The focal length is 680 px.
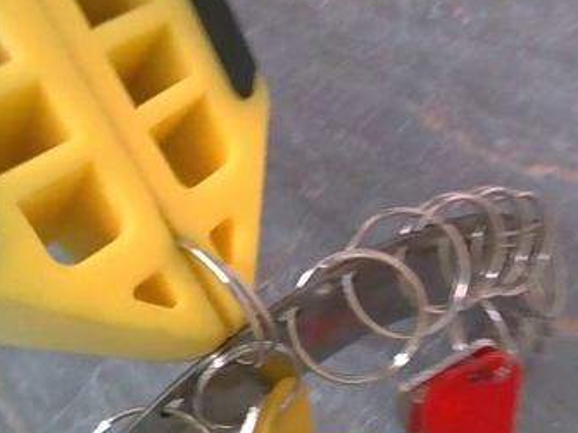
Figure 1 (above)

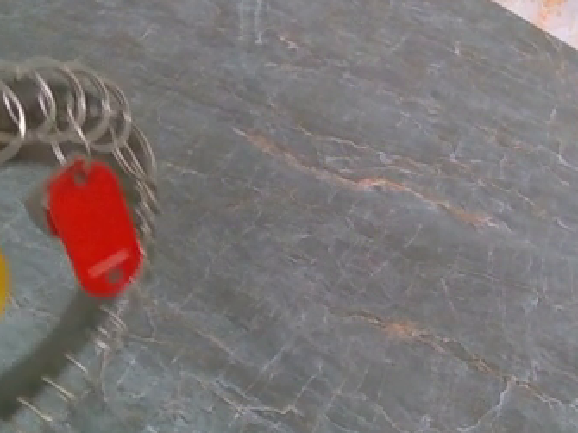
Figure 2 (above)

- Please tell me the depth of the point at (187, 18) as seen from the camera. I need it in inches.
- about 21.8 inches
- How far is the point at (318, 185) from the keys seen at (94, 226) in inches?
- about 8.8 inches
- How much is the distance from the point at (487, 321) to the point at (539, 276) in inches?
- about 2.0 inches
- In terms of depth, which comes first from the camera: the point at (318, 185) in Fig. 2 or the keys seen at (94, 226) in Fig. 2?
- the keys seen at (94, 226) in Fig. 2
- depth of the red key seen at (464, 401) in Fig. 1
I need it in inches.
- about 5.1 inches
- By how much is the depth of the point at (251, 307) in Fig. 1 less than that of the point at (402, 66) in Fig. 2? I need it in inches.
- 16.8 inches
